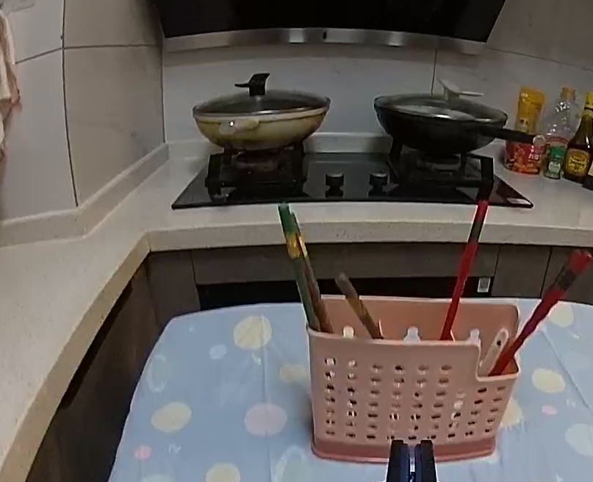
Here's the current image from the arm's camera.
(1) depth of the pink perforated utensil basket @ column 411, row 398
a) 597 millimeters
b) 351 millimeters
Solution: b
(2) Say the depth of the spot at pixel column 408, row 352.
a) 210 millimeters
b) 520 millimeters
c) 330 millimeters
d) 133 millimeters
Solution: c
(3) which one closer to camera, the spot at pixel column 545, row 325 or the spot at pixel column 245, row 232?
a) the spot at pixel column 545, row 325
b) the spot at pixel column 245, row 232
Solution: a
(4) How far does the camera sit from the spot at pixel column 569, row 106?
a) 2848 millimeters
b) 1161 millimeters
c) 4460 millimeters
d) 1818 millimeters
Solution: b
